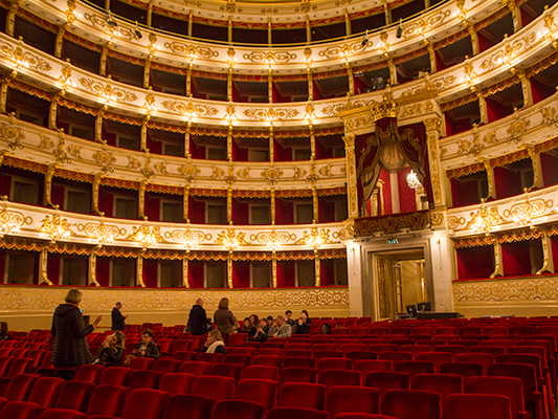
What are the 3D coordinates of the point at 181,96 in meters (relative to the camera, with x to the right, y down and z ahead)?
(-3.60, -4.16, 17.07)

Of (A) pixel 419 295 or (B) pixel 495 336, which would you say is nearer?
(B) pixel 495 336

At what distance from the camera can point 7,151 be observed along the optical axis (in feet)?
42.3

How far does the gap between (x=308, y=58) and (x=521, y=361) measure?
15.8 m

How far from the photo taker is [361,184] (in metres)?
16.0

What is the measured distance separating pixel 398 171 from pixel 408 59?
171 inches

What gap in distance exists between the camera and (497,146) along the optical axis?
45.3ft

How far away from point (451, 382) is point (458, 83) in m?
13.7

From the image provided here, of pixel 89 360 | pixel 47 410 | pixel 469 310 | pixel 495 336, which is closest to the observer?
pixel 47 410

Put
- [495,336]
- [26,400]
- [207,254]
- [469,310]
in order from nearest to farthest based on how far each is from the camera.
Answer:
[26,400] < [495,336] < [469,310] < [207,254]

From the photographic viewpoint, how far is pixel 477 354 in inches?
171

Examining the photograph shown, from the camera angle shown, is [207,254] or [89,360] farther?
[207,254]

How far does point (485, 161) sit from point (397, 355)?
11.3 meters

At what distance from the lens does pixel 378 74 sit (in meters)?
18.1

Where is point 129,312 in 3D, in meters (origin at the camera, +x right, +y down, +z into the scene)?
(-4.76, 3.28, 14.72)

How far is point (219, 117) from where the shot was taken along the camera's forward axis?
57.5ft

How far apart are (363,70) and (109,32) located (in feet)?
30.3

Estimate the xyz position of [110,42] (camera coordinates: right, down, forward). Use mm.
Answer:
(-5776, -5725, 15880)

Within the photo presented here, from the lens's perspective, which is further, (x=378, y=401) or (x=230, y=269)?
(x=230, y=269)

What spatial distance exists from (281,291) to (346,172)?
5.01m

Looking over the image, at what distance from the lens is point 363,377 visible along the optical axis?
169 inches

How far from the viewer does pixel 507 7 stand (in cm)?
1401

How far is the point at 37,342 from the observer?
789 centimetres
